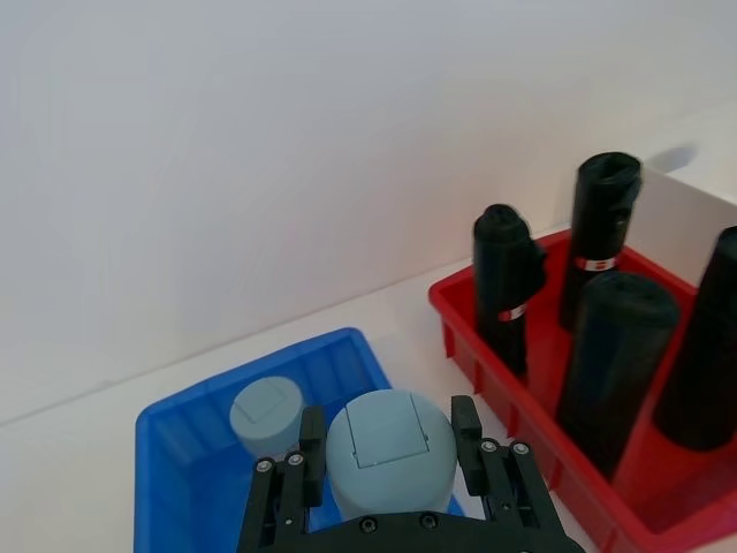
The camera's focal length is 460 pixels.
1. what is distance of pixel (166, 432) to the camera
Approximately 12.9 inches.
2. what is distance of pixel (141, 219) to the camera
Approximately 14.5 inches.
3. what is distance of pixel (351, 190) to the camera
Approximately 16.8 inches.
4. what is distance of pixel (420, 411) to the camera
Approximately 7.0 inches.
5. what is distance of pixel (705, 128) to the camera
Approximately 19.1 inches.
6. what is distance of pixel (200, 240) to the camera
Approximately 15.6 inches.
